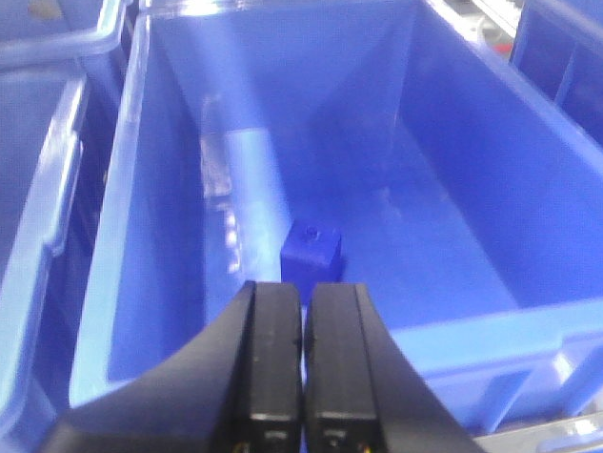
can see the blue bin	YES
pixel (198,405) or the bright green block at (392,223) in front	not in the image
